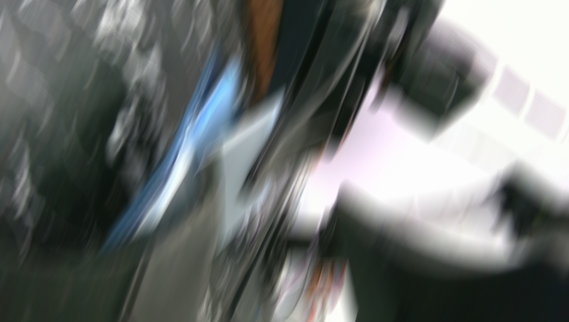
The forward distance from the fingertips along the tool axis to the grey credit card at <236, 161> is 1.8 centimeters.
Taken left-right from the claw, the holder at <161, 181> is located 4.6 centimeters left.
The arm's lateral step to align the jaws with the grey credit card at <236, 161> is 2.1 centimeters left.
